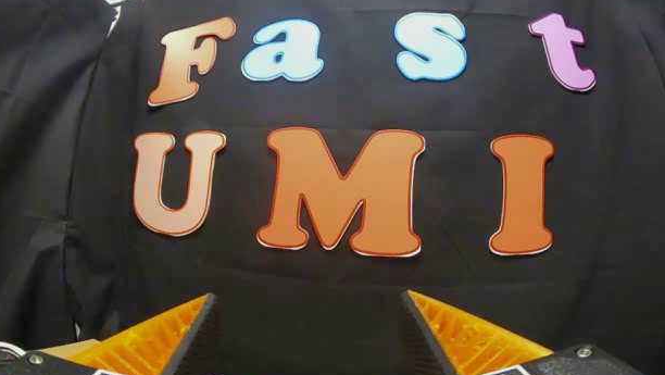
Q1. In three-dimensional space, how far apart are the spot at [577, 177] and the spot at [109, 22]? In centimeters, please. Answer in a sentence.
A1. Going straight from the spot at [577, 177] to the spot at [109, 22] covers 188.3 centimeters.

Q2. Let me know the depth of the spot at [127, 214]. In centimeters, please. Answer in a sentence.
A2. The spot at [127, 214] appears at a camera distance of 98.4 centimeters.

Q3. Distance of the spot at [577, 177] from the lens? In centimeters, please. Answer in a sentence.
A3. Along the camera's viewing axis, the spot at [577, 177] is 69.9 centimeters out.

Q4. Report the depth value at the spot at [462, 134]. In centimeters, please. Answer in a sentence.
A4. The depth of the spot at [462, 134] is 77.9 centimeters.

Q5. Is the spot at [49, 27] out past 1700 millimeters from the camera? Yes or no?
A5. No

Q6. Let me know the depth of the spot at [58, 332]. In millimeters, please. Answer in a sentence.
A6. The estimated depth of the spot at [58, 332] from the camera is 846 millimeters.

